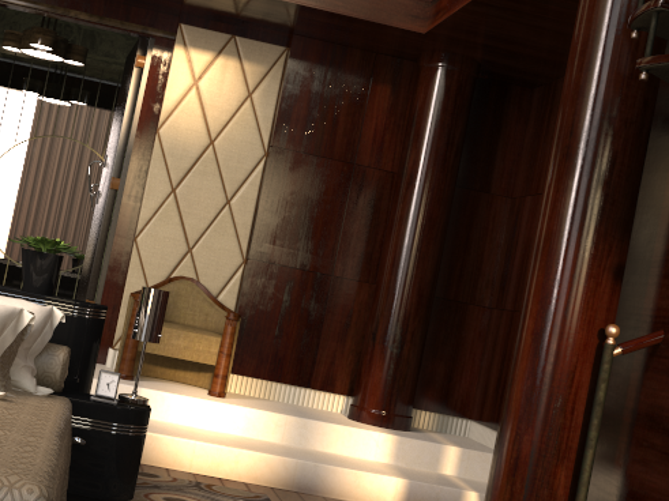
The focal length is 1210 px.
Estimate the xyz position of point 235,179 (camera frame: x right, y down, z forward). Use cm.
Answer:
(-53, -38, 642)

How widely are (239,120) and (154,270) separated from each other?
0.92 meters

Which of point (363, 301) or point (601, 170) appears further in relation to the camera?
point (363, 301)

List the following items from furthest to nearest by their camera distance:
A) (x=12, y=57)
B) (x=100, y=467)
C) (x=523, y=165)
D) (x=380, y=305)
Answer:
(x=12, y=57) → (x=523, y=165) → (x=380, y=305) → (x=100, y=467)

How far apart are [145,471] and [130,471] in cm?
108

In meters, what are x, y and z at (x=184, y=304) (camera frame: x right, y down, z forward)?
(-0.78, 0.28, 6.23)

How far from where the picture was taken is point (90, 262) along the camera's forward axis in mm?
6625

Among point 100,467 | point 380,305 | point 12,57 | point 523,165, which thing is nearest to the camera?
point 100,467

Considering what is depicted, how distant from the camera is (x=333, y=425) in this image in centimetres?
576

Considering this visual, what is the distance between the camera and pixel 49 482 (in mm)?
2333

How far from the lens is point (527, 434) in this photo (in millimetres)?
3962

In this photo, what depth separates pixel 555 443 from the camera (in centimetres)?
394

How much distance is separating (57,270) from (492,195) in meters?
3.07

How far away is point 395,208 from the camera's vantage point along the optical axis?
6208 mm

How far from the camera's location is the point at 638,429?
397cm

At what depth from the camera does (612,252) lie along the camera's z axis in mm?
3994

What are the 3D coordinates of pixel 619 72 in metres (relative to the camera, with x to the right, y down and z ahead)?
(0.93, -0.58, 4.00)

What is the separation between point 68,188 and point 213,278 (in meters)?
2.17

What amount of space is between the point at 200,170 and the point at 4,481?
4255 millimetres

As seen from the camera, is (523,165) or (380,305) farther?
(523,165)

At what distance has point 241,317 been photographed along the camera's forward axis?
633cm

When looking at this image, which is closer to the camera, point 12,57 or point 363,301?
point 363,301

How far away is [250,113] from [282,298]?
101cm
